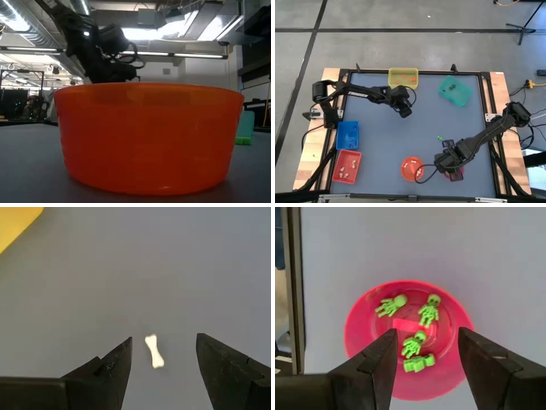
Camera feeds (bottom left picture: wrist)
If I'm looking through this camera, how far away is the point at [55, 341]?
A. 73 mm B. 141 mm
B
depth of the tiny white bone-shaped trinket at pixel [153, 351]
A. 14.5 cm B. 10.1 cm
A
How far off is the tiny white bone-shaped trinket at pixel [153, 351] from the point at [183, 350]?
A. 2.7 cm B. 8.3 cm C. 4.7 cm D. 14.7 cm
A
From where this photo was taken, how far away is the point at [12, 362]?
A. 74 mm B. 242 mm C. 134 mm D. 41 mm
C
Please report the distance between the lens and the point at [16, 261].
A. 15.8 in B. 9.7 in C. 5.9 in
C
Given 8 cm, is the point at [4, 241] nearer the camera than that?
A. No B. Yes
A
